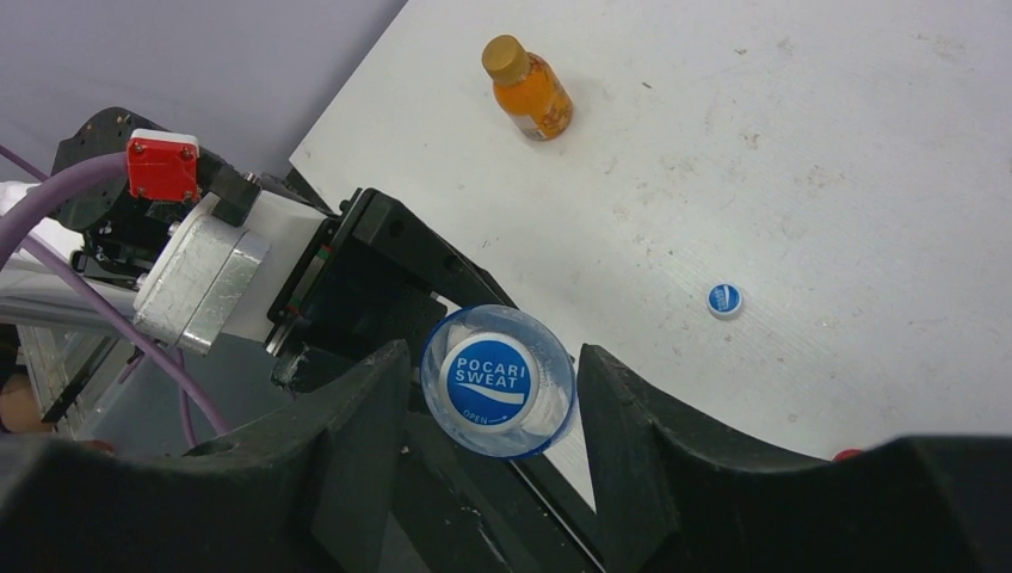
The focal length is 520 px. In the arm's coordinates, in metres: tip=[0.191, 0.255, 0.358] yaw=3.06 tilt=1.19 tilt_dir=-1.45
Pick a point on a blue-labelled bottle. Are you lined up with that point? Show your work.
Blue-labelled bottle: pixel (497, 375)
Where the gripper would land if lowered straight down: (559, 369)
Offset right in the image ≈ -0.019 m
Offset up in the image ≈ -0.003 m
Image right, in the arm's axes = (cos(yaw), sin(yaw)) = (cos(3.06), sin(3.06)) = (-0.997, 0.082)
Image up, in the arm's axes = (-sin(yaw), cos(yaw)) = (-0.082, -0.997)
Move = offset right × image right + offset up × image up = -0.019 × (-0.997, 0.082) + (-0.003) × (-0.082, -0.997) = (0.019, 0.001) m
New position = tip + move = (0.191, 0.255) + (0.019, 0.001) = (0.210, 0.256) m
Distance to move = √(0.019² + 0.001²) = 0.019 m
Lined up (within 0.02 m)? 0.019 < 0.02, so yes
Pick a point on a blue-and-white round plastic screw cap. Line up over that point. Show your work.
Blue-and-white round plastic screw cap: pixel (726, 301)
Where the gripper would land if lowered straight down: (559, 369)
Offset right in the image ≈ 0.051 m
Offset up in the image ≈ 0.084 m
Image right, in the arm's axes = (cos(yaw), sin(yaw)) = (cos(3.06), sin(3.06)) = (-0.997, 0.082)
Image up, in the arm's axes = (-sin(yaw), cos(yaw)) = (-0.082, -0.997)
Move = offset right × image right + offset up × image up = 0.051 × (-0.997, 0.082) + 0.084 × (-0.082, -0.997) = (-0.058, -0.080) m
New position = tip + move = (0.191, 0.255) + (-0.058, -0.080) = (0.133, 0.175) m
Distance to move = √((-0.058)² + (-0.080)²) = 0.099 m
Lined up already (within 0.02 m)? 0.099 ≥ 0.02, so no
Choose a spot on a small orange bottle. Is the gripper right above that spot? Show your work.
Small orange bottle: pixel (532, 98)
Where the gripper would land if lowered straight down: (559, 369)
Offset right in the image ≈ -0.099 m
Offset up in the image ≈ 0.295 m
Image right, in the arm's axes = (cos(yaw), sin(yaw)) = (cos(3.06), sin(3.06)) = (-0.997, 0.082)
Image up, in the arm's axes = (-sin(yaw), cos(yaw)) = (-0.082, -0.997)
Move = offset right × image right + offset up × image up = -0.099 × (-0.997, 0.082) + 0.295 × (-0.082, -0.997) = (0.075, -0.302) m
New position = tip + move = (0.191, 0.255) + (0.075, -0.302) = (0.266, -0.047) m
Distance to move = √(0.075² + (-0.302)²) = 0.311 m
Lined up (within 0.02 m)? 0.311 ≥ 0.02, so no
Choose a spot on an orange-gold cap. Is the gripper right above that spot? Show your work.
Orange-gold cap: pixel (504, 56)
Where the gripper would land if lowered straight down: (559, 369)
Offset right in the image ≈ -0.108 m
Offset up in the image ≈ 0.311 m
Image right, in the arm's axes = (cos(yaw), sin(yaw)) = (cos(3.06), sin(3.06)) = (-0.997, 0.082)
Image up, in the arm's axes = (-sin(yaw), cos(yaw)) = (-0.082, -0.997)
Move = offset right × image right + offset up × image up = -0.108 × (-0.997, 0.082) + 0.311 × (-0.082, -0.997) = (0.082, -0.319) m
New position = tip + move = (0.191, 0.255) + (0.082, -0.319) = (0.273, -0.064) m
Distance to move = √(0.082² + (-0.319)²) = 0.329 m
Lined up (within 0.02 m)? 0.329 ≥ 0.02, so no
